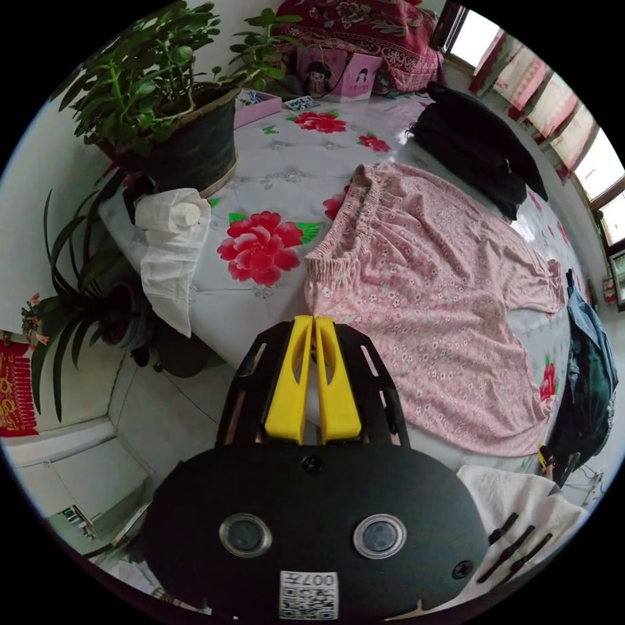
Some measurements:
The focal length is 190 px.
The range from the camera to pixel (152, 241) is 25.6 centimeters.
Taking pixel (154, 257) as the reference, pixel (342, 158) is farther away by 7.8 centimeters.
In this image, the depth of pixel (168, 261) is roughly 25.6 centimeters.
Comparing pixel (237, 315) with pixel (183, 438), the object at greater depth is pixel (183, 438).
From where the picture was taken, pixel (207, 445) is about 90.4 centimeters away.
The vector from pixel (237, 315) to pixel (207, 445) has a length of 118.5 centimeters.
